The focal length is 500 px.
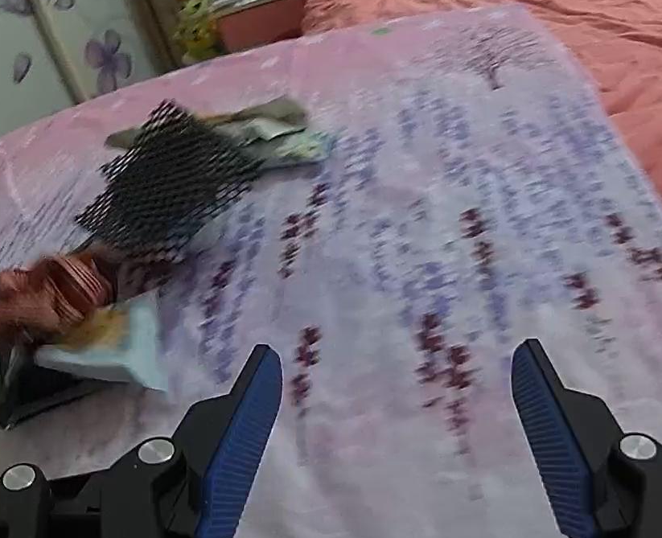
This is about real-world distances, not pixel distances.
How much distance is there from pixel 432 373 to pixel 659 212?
132 mm

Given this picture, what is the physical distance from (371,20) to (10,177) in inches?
40.12

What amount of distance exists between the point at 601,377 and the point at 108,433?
201 millimetres

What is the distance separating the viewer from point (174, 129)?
256mm

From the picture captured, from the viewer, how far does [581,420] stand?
81mm

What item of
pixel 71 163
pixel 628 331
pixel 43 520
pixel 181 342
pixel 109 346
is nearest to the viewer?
pixel 43 520

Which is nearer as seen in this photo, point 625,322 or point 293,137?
point 625,322

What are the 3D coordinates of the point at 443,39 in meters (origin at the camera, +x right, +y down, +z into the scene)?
(0.091, -0.192, 0.378)

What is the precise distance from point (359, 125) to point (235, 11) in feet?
5.912

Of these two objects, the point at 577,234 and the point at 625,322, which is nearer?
the point at 625,322

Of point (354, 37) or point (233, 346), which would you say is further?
point (354, 37)

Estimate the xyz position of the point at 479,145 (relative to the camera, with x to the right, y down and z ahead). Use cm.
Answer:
(8.2, -6.9, 26.2)

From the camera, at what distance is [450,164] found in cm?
25.6

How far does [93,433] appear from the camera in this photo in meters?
0.199

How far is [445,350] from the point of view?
0.596 ft

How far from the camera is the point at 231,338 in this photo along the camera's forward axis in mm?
214

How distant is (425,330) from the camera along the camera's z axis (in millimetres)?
190

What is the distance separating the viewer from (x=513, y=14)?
1.287 ft

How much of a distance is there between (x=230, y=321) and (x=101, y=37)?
1.936 metres

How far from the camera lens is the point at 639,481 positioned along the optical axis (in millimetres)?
63

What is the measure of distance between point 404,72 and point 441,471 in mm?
291

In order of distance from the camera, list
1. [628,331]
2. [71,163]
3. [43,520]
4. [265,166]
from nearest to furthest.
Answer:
1. [43,520]
2. [628,331]
3. [265,166]
4. [71,163]

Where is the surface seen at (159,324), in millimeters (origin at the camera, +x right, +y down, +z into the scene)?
(-83, 28, 230)
